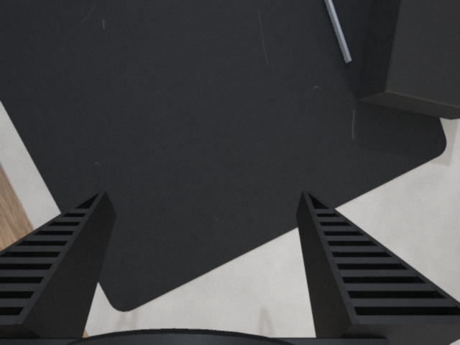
Input: Are my finger tips less than 0.3 m off from the driver bit? Yes or no?
Output: Yes
Input: For alignment with the point at (169, 79), would you move the gripper left or right?
Output: Left
Input: Tell me the gap between the fingertips and the point at (280, 61).
Output: 0.114 m
